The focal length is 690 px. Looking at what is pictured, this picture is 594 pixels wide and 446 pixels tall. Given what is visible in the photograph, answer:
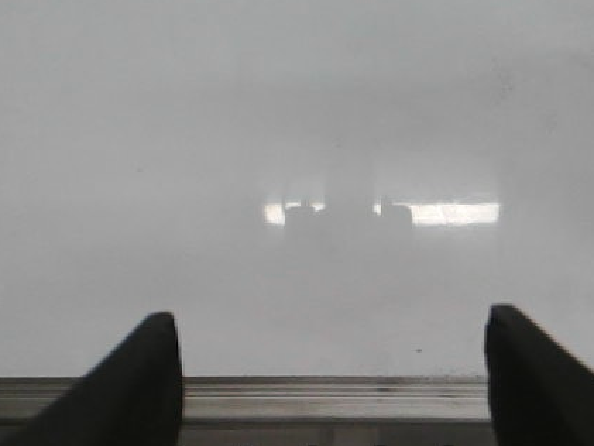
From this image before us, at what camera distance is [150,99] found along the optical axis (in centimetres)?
30.7

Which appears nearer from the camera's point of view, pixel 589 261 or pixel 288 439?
pixel 589 261

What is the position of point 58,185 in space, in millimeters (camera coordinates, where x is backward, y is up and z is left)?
(-313, 17, 105)

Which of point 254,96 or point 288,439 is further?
point 288,439

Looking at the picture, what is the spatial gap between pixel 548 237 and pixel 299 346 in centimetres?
11.9

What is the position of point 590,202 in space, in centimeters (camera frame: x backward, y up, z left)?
(-29.4, 0.9, -12.7)

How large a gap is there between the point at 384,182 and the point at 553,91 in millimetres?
83

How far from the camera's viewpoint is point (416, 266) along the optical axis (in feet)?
0.996

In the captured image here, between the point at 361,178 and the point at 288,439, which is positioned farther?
the point at 288,439

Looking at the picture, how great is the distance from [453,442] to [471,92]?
0.722 feet

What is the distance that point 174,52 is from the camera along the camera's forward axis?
0.304m

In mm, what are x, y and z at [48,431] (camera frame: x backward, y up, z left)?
(-83, -23, 28)

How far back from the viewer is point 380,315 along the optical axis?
1.007 ft

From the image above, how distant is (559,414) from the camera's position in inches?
3.30

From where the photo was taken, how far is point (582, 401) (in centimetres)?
8.1

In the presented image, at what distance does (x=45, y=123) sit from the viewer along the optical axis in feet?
1.021

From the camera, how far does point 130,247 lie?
31.3 centimetres

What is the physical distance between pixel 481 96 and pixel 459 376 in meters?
0.123

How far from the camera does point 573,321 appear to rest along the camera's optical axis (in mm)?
299

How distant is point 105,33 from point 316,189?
11.6 centimetres

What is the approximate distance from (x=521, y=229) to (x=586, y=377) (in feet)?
0.724
